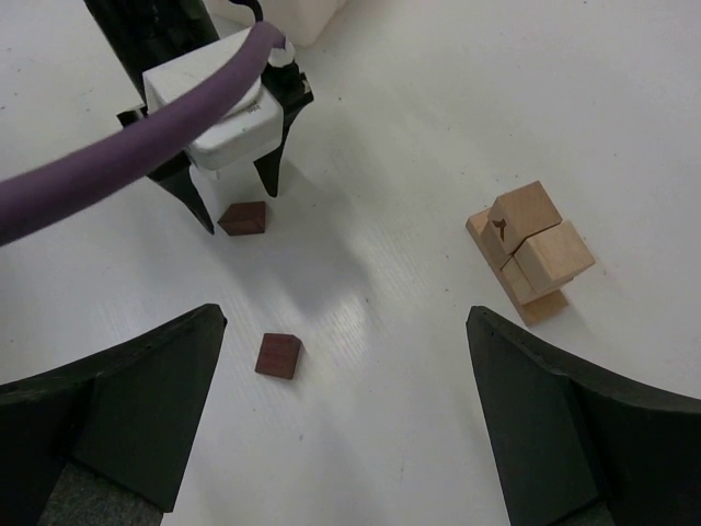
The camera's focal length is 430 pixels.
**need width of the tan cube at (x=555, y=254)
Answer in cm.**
Around 3.8 cm

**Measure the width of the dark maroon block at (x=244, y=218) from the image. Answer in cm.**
Around 3.5 cm

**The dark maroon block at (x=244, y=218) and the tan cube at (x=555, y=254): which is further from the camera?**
The dark maroon block

